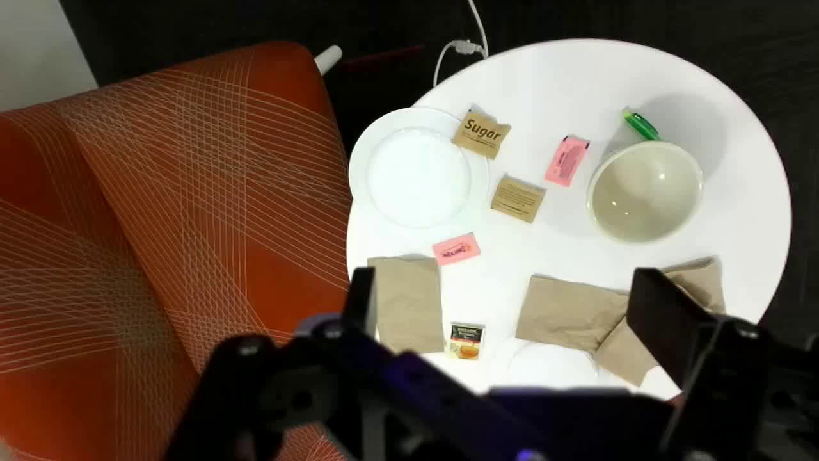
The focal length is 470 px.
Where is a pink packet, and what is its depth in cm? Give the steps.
Location: (567, 160)
Opposite edges: (555, 183), (577, 137)
Size in the image = √((577 - 555)² + (183 - 137)²) = 51 px
Real size ≈ 6.4 cm
Distance from the camera = focal length · real size / size in the image = 470 · 6.4 / 51 = 59.0 cm
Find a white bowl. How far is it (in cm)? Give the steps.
Location: (645, 192)
Opposite edges: (624, 148), (667, 235)
Size in the image = √((667 - 624)² + (235 - 148)²) = 97 px
Real size ≈ 12.1 cm
Distance from the camera = focal length · real size / size in the image = 470 · 12.1 / 97 = 58.6 cm
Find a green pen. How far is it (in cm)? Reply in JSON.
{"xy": [642, 124], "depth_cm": 57.3}
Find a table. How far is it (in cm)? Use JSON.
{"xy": [745, 257], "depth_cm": 64.8}
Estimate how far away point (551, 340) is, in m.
0.72
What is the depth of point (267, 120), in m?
0.86
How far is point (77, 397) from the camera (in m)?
0.84
